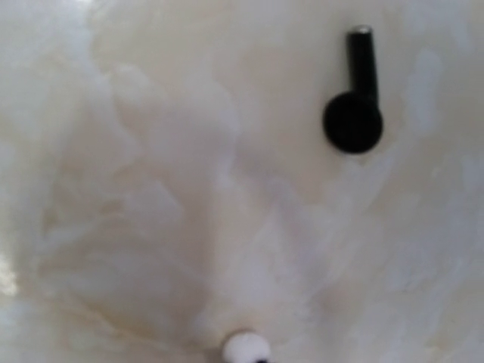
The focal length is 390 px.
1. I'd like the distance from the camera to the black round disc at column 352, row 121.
0.094 metres or so.
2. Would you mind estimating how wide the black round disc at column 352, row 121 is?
About 0.015 metres, judging by the image.
